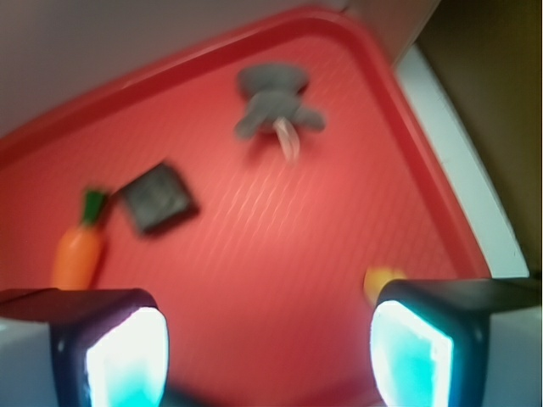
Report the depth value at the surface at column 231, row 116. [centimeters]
about 23.2 centimetres

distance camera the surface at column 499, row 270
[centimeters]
about 21.1 centimetres

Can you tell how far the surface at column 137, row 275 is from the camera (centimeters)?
about 21.2 centimetres

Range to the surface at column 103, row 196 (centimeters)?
about 21.6 centimetres

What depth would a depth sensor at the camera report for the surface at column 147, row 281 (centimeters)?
about 21.2 centimetres

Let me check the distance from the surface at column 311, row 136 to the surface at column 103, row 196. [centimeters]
about 17.2 centimetres

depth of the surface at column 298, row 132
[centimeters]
about 22.7 centimetres

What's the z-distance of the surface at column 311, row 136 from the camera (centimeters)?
about 22.6 centimetres

